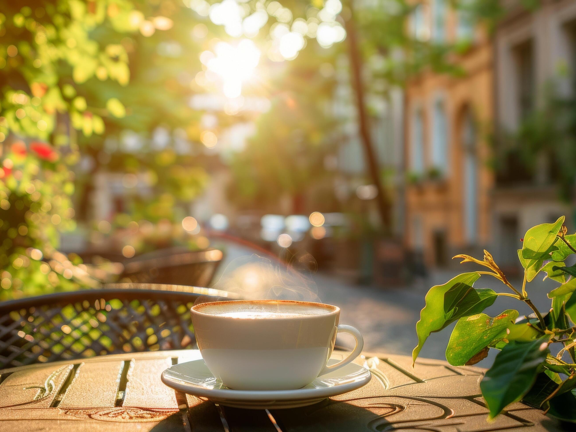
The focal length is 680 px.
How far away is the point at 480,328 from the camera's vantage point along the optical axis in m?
1.04

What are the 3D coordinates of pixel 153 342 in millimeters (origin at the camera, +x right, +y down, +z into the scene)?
(-469, 445, 2425)

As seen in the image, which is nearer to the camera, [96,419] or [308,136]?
[96,419]

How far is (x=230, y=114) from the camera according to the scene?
12.6 meters

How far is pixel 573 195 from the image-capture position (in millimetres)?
11886

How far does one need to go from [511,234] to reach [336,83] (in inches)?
204

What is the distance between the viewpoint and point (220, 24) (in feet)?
24.2

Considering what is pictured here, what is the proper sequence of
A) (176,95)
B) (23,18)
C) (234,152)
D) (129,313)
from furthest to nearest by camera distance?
(234,152) > (176,95) > (23,18) > (129,313)

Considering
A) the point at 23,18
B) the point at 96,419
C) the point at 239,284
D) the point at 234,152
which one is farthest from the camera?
the point at 234,152

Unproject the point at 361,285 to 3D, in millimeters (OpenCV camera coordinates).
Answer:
(1480, 1385, 13657)

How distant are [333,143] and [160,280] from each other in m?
32.5

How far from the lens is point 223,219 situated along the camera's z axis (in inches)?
1988

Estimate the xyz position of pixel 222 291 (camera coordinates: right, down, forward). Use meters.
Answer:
(-0.23, 0.27, 2.46)

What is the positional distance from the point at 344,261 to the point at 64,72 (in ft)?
30.4

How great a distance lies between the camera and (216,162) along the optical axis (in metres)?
57.7

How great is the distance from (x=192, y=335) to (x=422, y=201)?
18.3 meters

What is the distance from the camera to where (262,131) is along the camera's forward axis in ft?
130

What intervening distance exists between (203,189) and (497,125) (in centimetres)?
669

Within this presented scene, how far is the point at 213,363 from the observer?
1166 mm

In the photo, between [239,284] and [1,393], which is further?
[239,284]

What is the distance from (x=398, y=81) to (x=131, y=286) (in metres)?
12.3

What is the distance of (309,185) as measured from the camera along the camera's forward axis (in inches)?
1573
